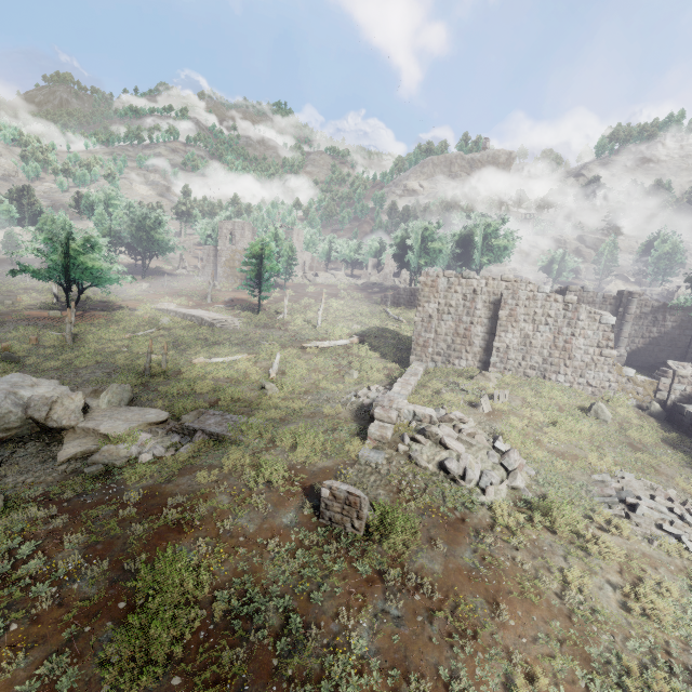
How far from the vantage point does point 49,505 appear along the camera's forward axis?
9969mm

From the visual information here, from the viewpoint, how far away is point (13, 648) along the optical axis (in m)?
6.34

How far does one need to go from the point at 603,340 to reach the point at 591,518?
42.2 ft

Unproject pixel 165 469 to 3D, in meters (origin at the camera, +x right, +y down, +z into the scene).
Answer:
(-6.10, 4.19, 11.72)

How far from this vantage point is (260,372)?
22.0 meters

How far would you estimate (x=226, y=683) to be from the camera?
250 inches

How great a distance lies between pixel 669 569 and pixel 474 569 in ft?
19.4

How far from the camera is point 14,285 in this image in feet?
176

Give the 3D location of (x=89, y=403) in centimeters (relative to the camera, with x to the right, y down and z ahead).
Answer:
(-1252, 282, 1688)

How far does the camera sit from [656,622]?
8.24 metres

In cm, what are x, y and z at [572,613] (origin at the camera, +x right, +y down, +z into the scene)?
(537, 634, 820)

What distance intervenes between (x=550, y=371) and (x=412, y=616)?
18040 mm

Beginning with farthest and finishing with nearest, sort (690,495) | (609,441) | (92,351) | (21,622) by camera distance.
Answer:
(92,351) → (609,441) → (690,495) → (21,622)

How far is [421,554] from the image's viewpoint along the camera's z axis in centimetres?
898

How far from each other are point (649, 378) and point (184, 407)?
2546cm

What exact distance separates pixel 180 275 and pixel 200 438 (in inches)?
2726

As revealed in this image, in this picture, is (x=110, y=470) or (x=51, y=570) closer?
(x=51, y=570)

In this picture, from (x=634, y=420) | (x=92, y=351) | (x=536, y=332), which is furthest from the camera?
(x=92, y=351)

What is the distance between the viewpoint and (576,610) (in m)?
8.29

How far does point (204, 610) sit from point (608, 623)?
9.16m

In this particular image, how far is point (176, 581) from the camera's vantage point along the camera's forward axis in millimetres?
7426

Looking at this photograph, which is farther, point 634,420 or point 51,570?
point 634,420

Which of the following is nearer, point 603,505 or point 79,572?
point 79,572
